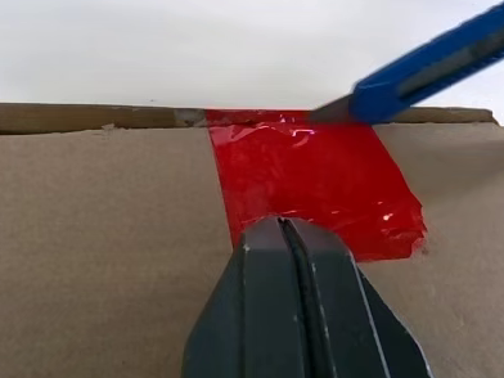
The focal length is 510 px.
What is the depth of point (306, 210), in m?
0.118
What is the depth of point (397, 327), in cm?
6.4
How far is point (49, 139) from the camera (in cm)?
11.5
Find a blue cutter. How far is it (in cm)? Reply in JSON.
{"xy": [478, 41], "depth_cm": 14.0}
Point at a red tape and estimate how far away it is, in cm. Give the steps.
Position in the image: (318, 176)
Opposite edges: (217, 171), (415, 195)
Span in pixels = √((415 − 217)² + (195 − 171)²) = 199 px
True span ≈ 5.1 cm
Distance = focal length × true span / span in pixels = 510 × 5.1 / 199 = 13.1 cm
